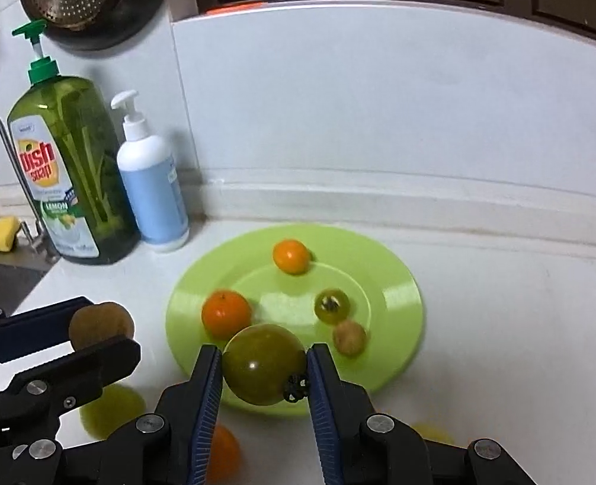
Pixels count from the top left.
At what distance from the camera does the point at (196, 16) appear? 13.0 in.
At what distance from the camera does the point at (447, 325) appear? 11.7 in.
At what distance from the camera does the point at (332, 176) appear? 16.3 in.
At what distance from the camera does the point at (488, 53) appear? 11.7 in.
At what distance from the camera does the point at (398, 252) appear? 15.1 in.
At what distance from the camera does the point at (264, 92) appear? 14.5 in.
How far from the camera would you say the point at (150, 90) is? 15.0 in.
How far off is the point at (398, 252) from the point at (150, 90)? 13.3 in.
